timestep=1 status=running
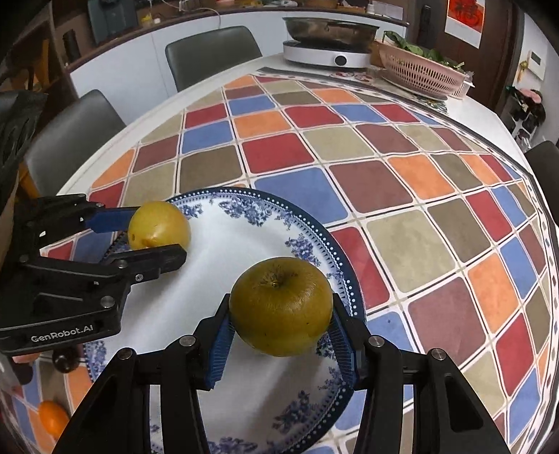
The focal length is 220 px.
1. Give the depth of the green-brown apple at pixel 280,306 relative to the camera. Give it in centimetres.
8.3cm.
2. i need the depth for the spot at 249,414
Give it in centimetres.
9.5cm.
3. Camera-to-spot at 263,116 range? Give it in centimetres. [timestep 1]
29.2cm.
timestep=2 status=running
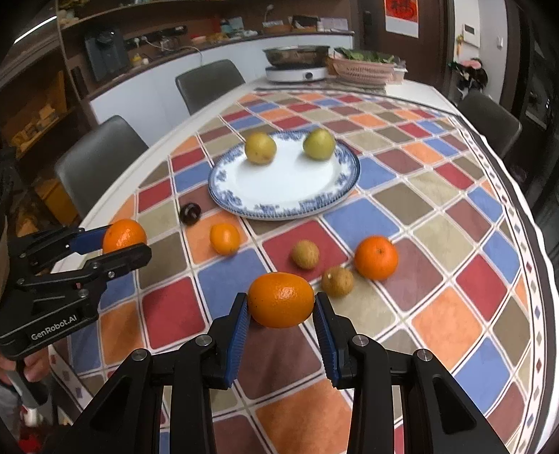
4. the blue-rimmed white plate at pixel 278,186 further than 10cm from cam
Yes.
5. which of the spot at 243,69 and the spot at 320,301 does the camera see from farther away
The spot at 243,69.
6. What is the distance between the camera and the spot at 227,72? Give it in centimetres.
85.4cm.
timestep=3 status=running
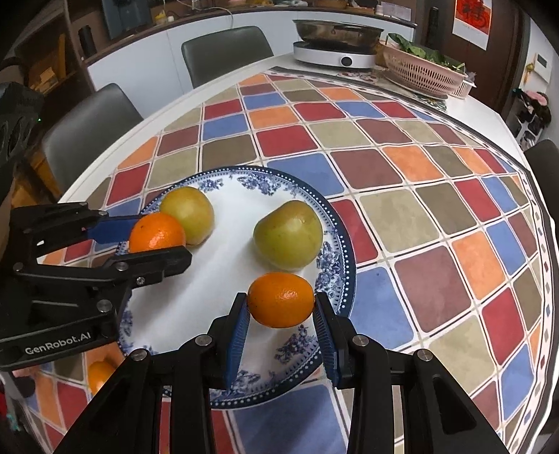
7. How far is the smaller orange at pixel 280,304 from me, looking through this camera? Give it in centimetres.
10.1cm.
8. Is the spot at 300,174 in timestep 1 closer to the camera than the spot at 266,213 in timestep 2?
Yes.
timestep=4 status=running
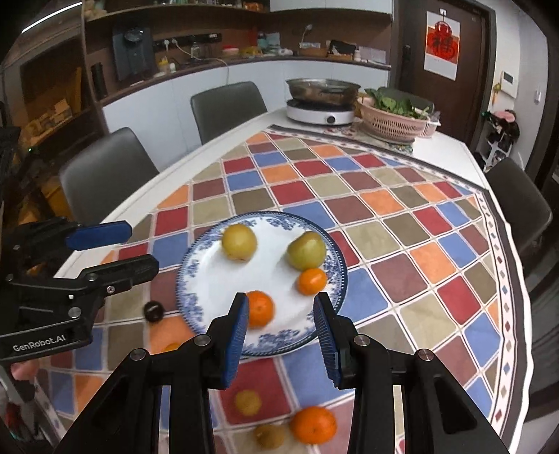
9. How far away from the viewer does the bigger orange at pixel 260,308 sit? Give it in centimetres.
21.6cm.
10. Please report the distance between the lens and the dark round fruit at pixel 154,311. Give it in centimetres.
22.1cm.
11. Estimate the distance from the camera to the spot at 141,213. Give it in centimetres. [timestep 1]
12.8cm.
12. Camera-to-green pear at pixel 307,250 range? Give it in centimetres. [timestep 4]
25.4cm.
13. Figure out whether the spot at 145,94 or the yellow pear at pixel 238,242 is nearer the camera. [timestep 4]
The yellow pear at pixel 238,242.
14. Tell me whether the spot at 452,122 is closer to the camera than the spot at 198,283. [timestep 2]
No.
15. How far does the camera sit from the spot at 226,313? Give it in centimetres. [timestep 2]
18.9cm.
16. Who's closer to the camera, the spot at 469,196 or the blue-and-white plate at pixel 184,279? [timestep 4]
The blue-and-white plate at pixel 184,279.
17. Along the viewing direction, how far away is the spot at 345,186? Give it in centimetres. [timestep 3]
21.9cm.
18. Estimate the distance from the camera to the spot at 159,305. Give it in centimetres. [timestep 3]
15.6cm.
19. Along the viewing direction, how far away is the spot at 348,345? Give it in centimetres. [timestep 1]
6.9cm.
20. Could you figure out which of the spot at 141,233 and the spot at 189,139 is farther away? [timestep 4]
The spot at 189,139.
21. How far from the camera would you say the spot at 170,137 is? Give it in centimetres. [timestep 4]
97.8cm.
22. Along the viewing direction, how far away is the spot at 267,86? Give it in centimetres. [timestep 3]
40.4cm.
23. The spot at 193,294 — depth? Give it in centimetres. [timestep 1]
14.5cm.
